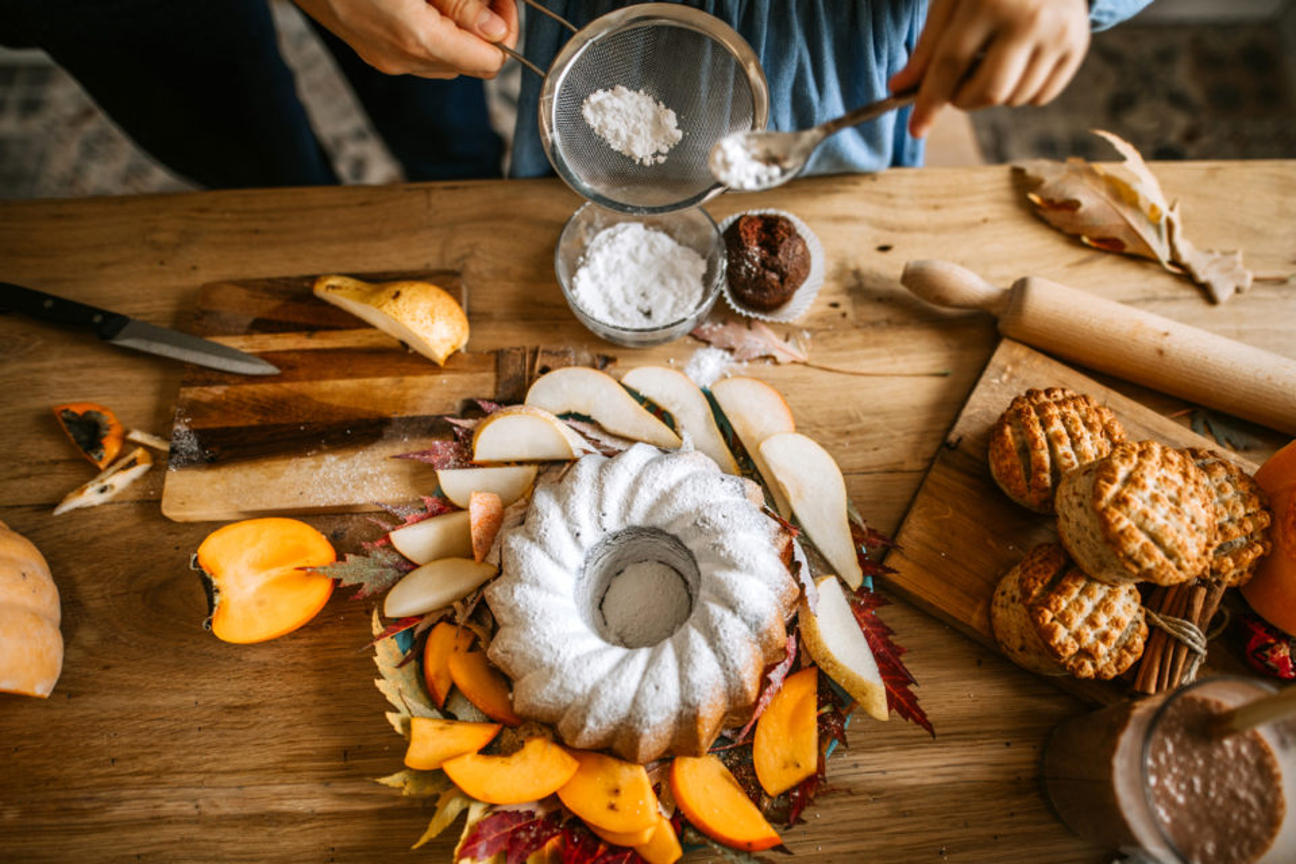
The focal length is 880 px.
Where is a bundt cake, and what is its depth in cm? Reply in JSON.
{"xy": [640, 604], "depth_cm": 55.7}
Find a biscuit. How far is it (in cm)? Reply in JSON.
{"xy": [1138, 516], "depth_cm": 50.9}
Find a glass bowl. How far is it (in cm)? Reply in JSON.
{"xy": [668, 224], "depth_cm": 67.4}
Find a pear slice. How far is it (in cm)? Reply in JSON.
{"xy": [816, 498], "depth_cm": 60.0}
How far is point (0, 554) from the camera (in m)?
0.58
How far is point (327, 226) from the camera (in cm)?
72.4
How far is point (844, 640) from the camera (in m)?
0.55
